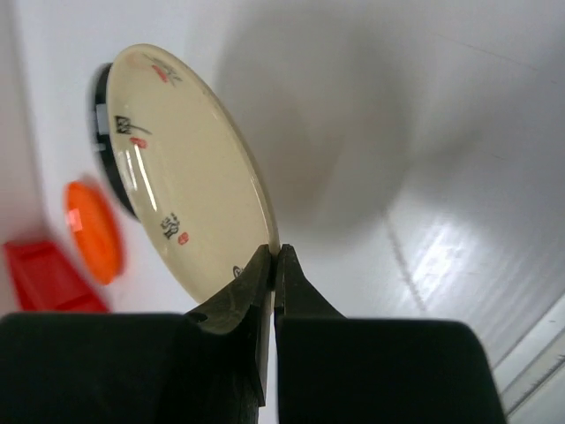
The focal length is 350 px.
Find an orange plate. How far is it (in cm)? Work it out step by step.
Pixel: (89, 216)
Endpoints: (74, 182), (113, 277)
Size in the image = sqrt((113 - 74)**2 + (277 - 182)**2) = 103 px
Actual size ~ 13.3 cm
Distance = focal length * actual size / size in the image = 350 * 13.3 / 103 = 45.2 cm
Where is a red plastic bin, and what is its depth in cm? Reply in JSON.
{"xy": [48, 284], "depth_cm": 57.1}
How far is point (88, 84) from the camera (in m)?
0.368
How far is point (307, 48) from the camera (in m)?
0.186
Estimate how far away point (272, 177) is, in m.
0.229
